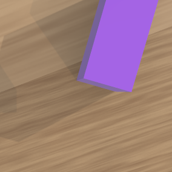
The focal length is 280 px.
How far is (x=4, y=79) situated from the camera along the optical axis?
177 millimetres

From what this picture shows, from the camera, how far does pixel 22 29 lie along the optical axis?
0.18m

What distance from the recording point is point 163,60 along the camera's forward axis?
0.631 ft

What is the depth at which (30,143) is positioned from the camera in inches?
7.05

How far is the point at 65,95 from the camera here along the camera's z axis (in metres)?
0.18

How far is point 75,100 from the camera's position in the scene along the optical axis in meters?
0.18

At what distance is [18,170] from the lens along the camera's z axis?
178 mm

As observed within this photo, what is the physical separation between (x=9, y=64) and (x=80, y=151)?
75mm

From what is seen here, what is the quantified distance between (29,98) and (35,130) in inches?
0.85

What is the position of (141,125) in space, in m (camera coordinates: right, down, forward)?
(0.037, 0.026, 0.190)

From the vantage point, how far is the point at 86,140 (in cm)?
18.4

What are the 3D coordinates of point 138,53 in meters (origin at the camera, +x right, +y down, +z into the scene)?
(0.028, -0.018, 0.153)
